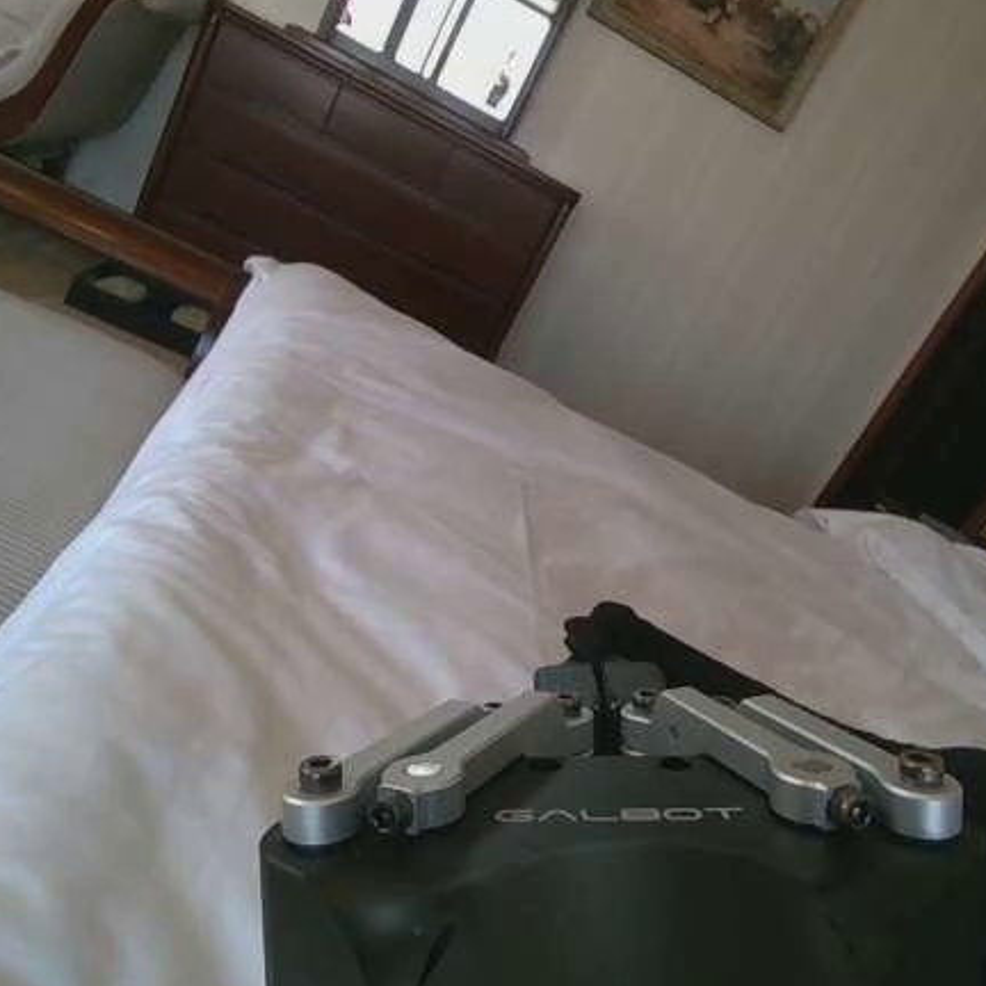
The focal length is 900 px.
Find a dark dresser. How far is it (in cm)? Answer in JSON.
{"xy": [302, 158], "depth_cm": 261.4}
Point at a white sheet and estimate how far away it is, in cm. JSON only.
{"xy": [359, 528], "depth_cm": 72.7}
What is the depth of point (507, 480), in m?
0.95
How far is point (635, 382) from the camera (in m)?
3.50
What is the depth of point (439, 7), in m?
2.90
